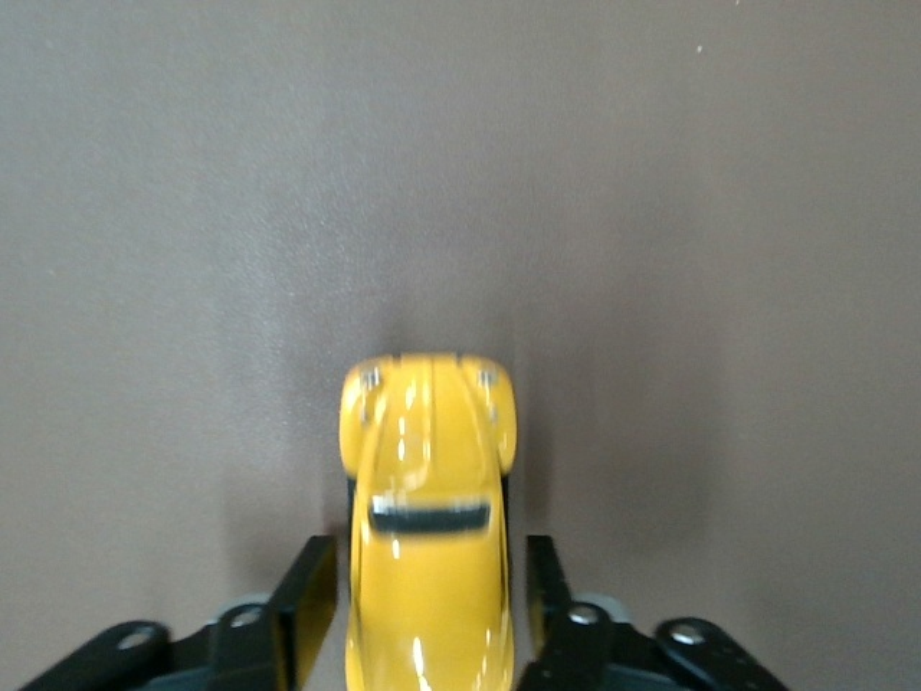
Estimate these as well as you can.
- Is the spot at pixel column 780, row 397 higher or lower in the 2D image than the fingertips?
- higher
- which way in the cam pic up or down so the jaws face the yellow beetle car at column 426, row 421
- up
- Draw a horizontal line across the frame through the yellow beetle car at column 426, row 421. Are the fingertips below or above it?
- below
